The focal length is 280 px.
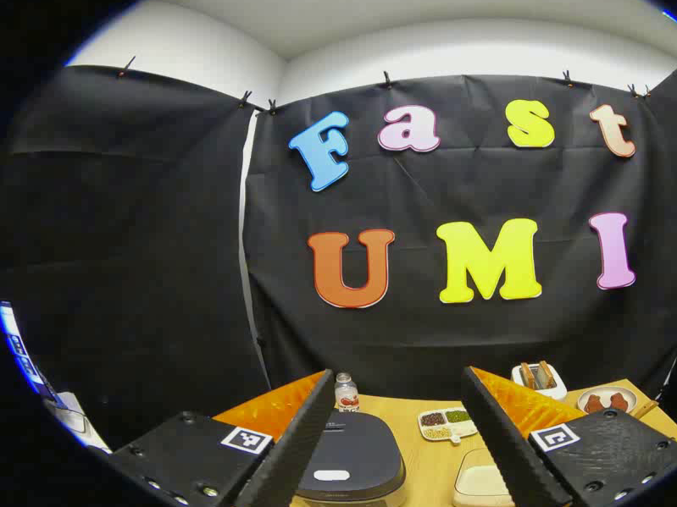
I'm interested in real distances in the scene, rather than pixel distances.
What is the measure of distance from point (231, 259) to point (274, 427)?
3.314 ft

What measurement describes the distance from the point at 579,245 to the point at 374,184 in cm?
72.4

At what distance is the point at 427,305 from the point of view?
0.764 m

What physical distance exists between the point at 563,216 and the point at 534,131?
0.365 meters

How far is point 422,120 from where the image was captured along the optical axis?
843 mm

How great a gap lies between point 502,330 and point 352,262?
54.0 cm

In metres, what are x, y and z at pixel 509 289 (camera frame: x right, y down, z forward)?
(0.493, 0.125, 0.668)

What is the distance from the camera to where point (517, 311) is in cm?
65.4

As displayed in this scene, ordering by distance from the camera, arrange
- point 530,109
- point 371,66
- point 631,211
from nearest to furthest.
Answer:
point 631,211, point 530,109, point 371,66

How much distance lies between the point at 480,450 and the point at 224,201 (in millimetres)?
1185

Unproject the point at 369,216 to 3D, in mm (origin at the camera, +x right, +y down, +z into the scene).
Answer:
(100, -143, 901)

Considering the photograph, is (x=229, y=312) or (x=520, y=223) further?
(x=229, y=312)

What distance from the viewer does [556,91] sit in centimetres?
60.3

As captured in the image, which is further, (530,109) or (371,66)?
(371,66)

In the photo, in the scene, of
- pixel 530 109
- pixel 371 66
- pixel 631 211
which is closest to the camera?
pixel 631 211

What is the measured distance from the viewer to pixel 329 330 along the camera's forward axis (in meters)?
0.892

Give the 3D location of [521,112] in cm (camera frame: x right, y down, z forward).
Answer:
(61.7, -59.5, 68.2)

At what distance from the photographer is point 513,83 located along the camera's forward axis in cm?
68.8

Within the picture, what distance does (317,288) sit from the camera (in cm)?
93.8

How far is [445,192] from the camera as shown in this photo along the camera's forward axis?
78.9 centimetres

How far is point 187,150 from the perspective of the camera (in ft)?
2.726

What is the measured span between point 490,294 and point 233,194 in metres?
1.018

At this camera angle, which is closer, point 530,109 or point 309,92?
point 530,109
